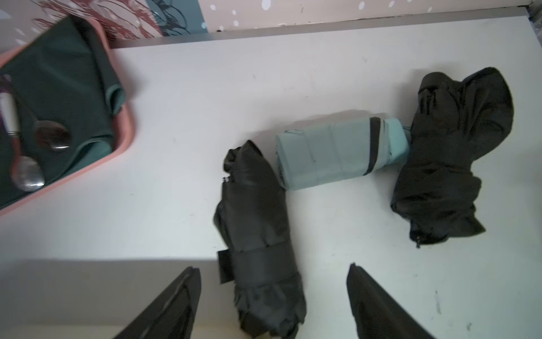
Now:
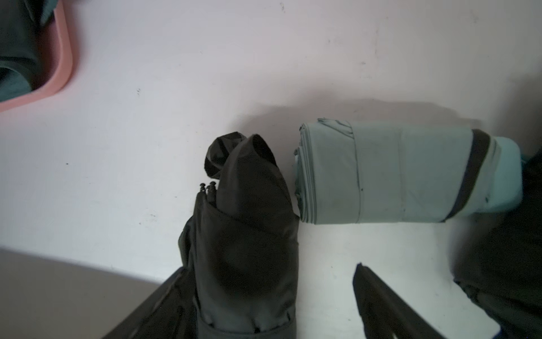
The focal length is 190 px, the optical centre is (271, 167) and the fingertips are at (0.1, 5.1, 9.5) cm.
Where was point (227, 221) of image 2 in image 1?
[242, 187]
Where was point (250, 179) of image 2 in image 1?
[250, 162]
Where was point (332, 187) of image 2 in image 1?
[298, 163]
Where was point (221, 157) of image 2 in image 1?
[232, 159]
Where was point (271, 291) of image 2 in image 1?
[272, 220]
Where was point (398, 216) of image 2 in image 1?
[341, 173]
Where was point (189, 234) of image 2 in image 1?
[219, 209]
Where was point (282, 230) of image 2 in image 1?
[273, 188]
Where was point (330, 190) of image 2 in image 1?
[297, 166]
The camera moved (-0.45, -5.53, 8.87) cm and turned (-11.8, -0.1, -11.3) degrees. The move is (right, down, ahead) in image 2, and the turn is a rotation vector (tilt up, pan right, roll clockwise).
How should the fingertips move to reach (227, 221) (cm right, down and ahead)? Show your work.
Same point in image 1: (242, 187)
Lens distortion: small
With the camera's turn undone = (242, 187) rotated by (11.8, 0.1, 11.3) degrees = (243, 142)
Shift in y = 142 − 221 = -79 px
Pixels from centre = 142 − 167 = -25 px
Depth = (focal length × move down − pixels from centre × move ahead) ÷ shift = (190 × (-5.53) − (-25) × 8.87) ÷ (-79) = (-1050.7 − (-221.75)) ÷ (-79) = -828.95 ÷ (-79) = 10.5 cm
Right of the camera ≈ -2.4 cm
Down from the camera ≈ 2.8 cm
From the fingertips = (right, down, depth) − fingertips = (-2.4, 2.8, 10.5) − (0.1, 5.1, 9.5) = (-2.5, -2.3, 1.0) cm
Is that point where the fingertips would close? no
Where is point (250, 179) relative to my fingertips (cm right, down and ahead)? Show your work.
Same point in image 1: (250, 162)
Lens distortion: small
With the camera's turn undone = (250, 162) rotated by (11.8, 0.1, 11.3) degrees = (255, 118)
Shift in y = 118 − 179 = -61 px
Pixels from centre = 118 − 167 = -49 px
Depth = (focal length × move down − pixels from centre × move ahead) ÷ shift = (190 × (-5.53) − (-49) × 8.87) ÷ (-61) = (-1050.7 − (-434.63)) ÷ (-61) = -616.07 ÷ (-61) = 10.1 cm
Right of the camera = (x − centre x) × depth ÷ focal length = (250 − 271) × 10.1 ÷ 190 = -1.1 cm
Down from the camera = (y − centre y) × depth ÷ focal length = (179 − 167) × 10.1 ÷ 190 = 0.6 cm
From the fingertips = (right, down, depth) − fingertips = (-1.1, 0.6, 10.1) − (0.1, 5.1, 9.5) = (-1.2, -4.5, 0.6) cm
Is that point where the fingertips would close? no
